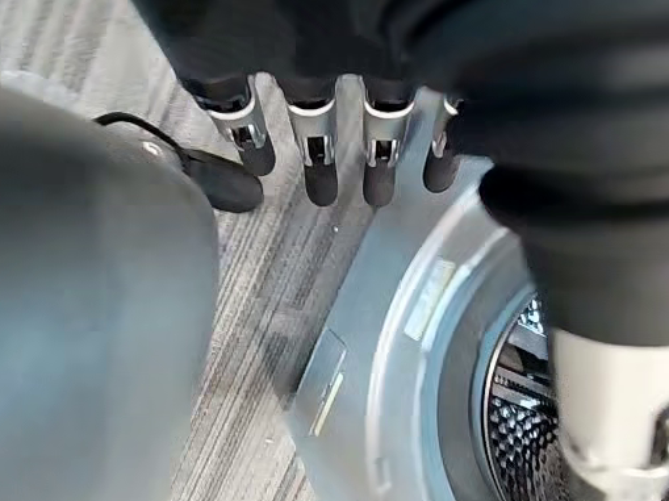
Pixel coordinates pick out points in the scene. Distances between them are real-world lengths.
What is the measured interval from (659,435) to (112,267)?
0.152 metres

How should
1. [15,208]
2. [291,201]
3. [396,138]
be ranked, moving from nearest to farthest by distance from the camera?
1. [15,208]
2. [396,138]
3. [291,201]

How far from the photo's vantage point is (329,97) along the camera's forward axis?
0.443ft

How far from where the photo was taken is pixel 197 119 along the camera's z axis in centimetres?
57.8

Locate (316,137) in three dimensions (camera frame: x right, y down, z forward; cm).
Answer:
(-0.6, -4.0, 15.2)

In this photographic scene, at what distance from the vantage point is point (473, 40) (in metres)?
0.053

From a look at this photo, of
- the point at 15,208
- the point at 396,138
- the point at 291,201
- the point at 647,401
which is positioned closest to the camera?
the point at 647,401

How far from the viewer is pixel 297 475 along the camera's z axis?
2.320 ft

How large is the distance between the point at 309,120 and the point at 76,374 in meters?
0.107

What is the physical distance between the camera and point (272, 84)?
1.954 feet

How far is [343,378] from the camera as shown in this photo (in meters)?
0.515

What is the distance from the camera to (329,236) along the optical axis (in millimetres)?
648

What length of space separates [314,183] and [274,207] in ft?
1.484

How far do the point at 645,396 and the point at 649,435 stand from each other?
0.010 meters

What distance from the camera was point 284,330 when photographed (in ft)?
2.143

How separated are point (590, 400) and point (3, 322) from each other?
13.5cm

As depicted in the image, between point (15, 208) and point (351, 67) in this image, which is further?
point (15, 208)

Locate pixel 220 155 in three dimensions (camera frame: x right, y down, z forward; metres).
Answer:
(-0.153, -0.125, 0.587)

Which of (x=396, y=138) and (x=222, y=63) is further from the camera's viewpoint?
(x=396, y=138)

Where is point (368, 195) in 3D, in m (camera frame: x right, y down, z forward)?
(0.016, -0.025, 0.189)

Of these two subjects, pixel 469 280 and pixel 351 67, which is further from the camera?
pixel 469 280

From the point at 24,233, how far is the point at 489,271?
357mm

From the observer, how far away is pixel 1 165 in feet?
0.383
